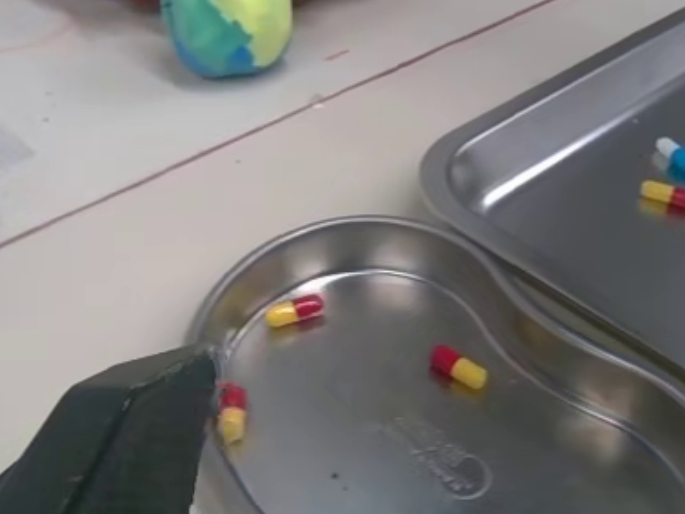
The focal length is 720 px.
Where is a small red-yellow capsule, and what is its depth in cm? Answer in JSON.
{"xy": [447, 360], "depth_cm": 23.3}
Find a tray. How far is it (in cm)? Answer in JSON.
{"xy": [529, 491], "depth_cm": 20.4}
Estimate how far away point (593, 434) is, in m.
0.21
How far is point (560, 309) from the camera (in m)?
0.23
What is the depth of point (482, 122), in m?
0.31
